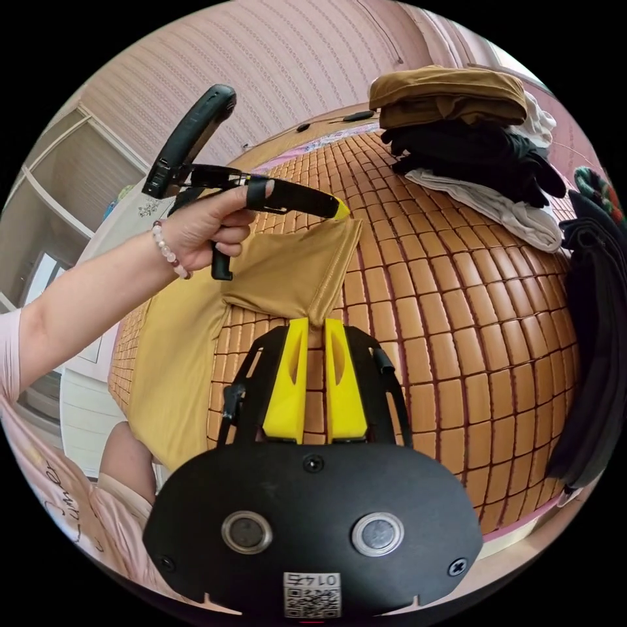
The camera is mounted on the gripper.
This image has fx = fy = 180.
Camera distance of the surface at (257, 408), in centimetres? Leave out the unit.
6.4

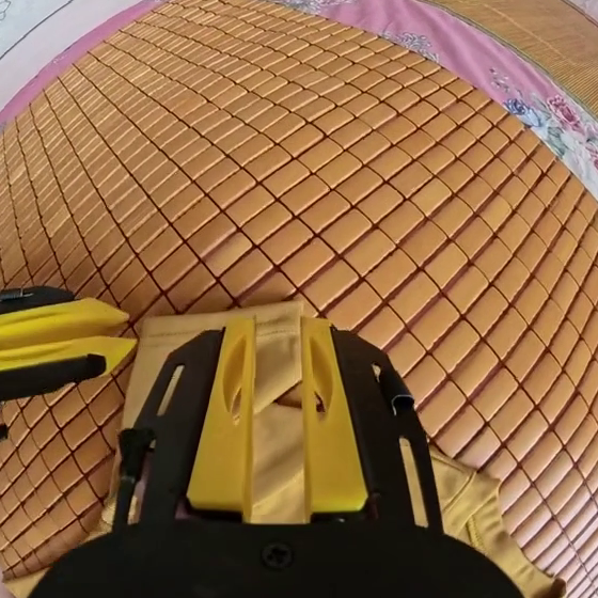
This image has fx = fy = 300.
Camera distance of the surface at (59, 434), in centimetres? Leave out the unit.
18.3

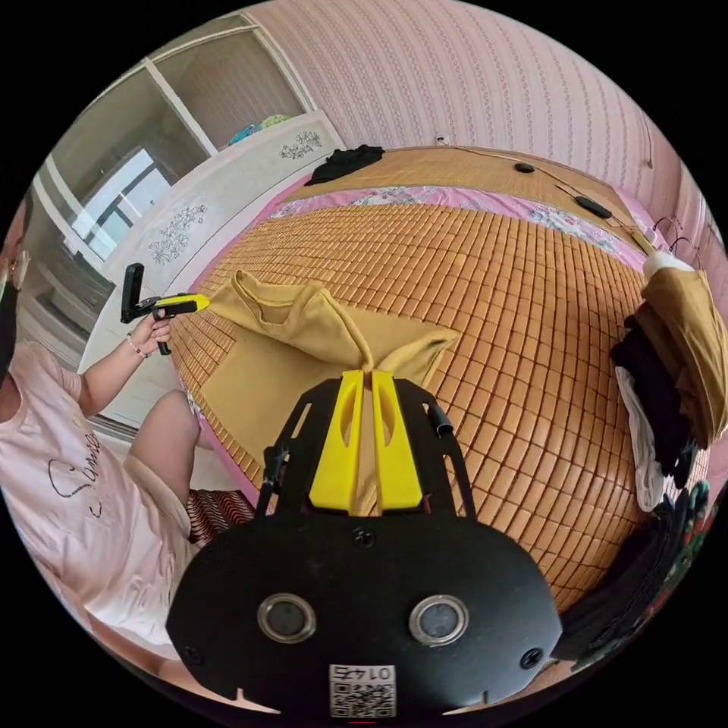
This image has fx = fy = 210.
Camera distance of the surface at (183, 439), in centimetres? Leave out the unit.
40.2

